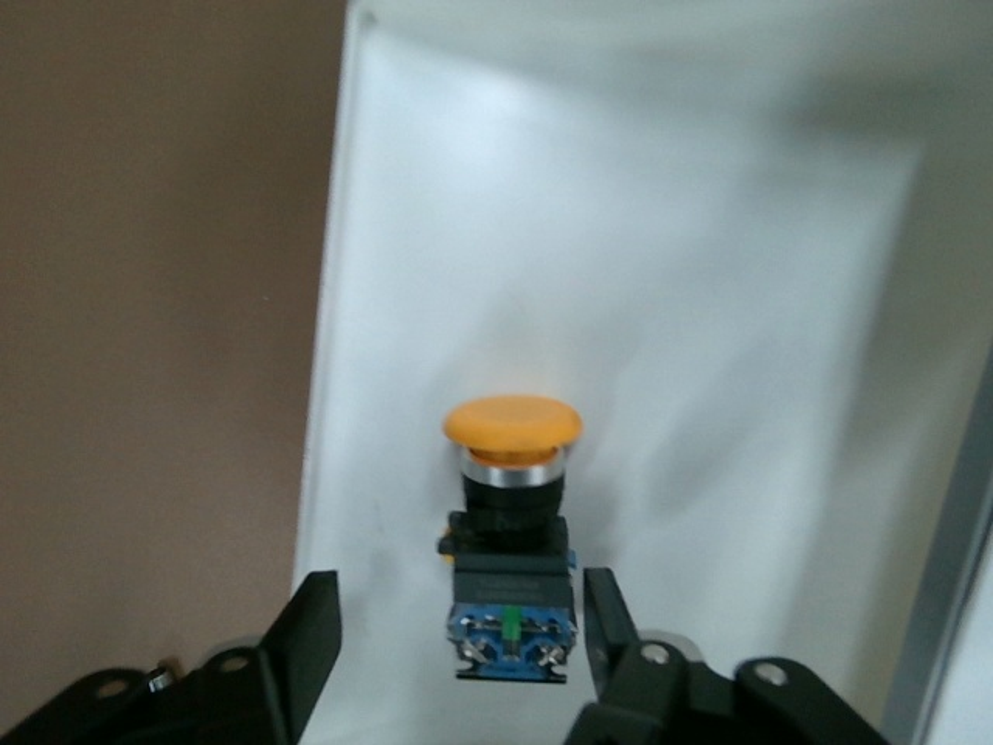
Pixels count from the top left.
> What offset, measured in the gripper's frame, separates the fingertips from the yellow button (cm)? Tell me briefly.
About 1.5 cm right, 2.2 cm up and 9.9 cm forward.
